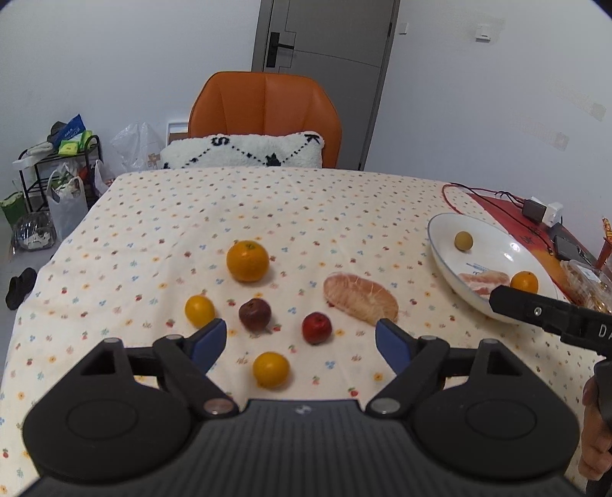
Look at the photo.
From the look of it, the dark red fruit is 21.1 cm from the camera.
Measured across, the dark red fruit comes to 2.6 cm.
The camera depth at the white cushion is 73.2 cm.
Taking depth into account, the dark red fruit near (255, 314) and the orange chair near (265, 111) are 80.8 cm apart.
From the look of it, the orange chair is 83.2 cm from the camera.
